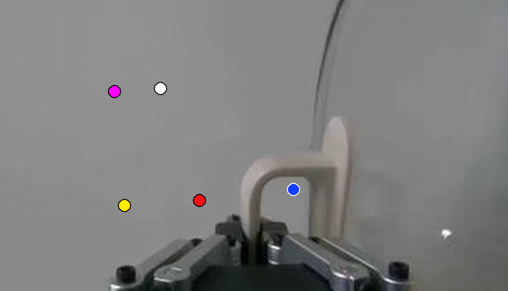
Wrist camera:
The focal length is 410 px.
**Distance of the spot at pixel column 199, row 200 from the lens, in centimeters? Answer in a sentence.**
It's 67.5 cm away.

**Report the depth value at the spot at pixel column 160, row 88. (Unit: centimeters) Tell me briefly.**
61.4 cm, roughly.

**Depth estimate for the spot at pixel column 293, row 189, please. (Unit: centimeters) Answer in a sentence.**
I'd estimate 66.4 cm.

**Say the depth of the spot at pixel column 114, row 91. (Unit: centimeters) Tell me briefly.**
Somewhere near 62.2 cm.

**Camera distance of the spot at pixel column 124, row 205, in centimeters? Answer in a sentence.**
Its depth is about 69.1 cm.

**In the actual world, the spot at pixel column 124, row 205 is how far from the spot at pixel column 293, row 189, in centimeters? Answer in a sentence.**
It's about 28.6 cm.

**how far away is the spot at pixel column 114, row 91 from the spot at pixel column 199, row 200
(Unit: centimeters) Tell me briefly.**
Roughly 22.1 cm in a straight line.

